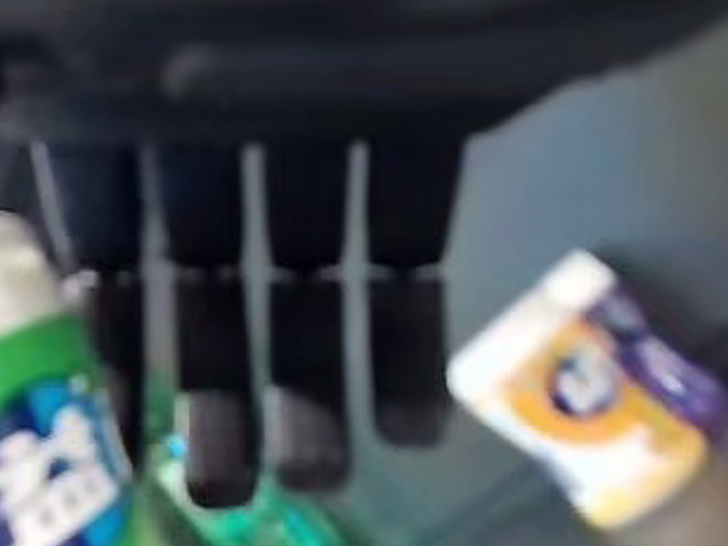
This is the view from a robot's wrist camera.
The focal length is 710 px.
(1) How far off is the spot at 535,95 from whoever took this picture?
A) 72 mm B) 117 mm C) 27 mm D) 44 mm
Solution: A
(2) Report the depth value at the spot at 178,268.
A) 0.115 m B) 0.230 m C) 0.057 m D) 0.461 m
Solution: A
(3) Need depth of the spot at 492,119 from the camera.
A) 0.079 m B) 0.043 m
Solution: A
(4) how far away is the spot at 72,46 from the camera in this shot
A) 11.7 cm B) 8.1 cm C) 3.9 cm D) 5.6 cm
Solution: D
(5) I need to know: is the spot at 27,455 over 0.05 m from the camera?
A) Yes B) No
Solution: A
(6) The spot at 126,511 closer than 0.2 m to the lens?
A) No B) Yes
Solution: B
